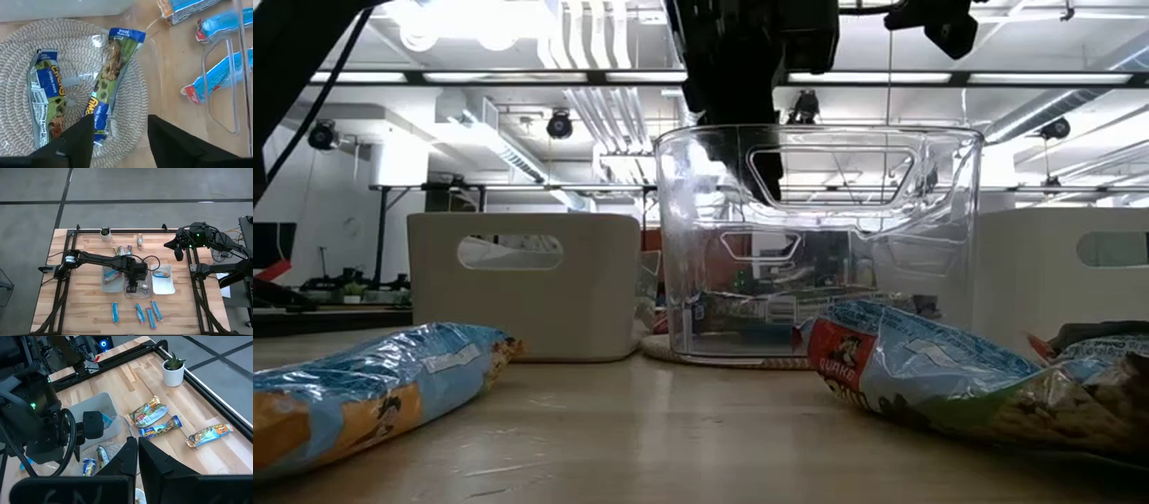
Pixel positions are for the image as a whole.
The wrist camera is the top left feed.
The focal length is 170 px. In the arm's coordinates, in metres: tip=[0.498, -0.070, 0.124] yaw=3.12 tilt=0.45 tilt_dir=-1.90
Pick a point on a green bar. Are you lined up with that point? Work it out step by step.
Green bar: at (112, 75)
Where the gripper would land: (106, 115)
Offset right in the image ≈ 0.006 m
Offset up in the image ≈ 0.042 m
Image right, in the arm's axes = (cos(yaw), sin(yaw)) = (cos(3.12), sin(3.12)) = (-1.000, 0.022)
Image up, in the arm's axes = (-sin(yaw), cos(yaw)) = (-0.022, -1.000)
Move = offset right * image right + offset up * image up = 0.006 * (-1.000, 0.022) + 0.042 * (-0.022, -1.000) = (-0.007, -0.042) m
New position = tip + move = (0.498, -0.070) + (-0.007, -0.042) = (0.491, -0.112) m
Distance to move = sqrt((-0.007)^2 + (-0.042)^2) = 0.043 m
Lined up (within 0.02 m)? 0.043 >= 0.02, so no
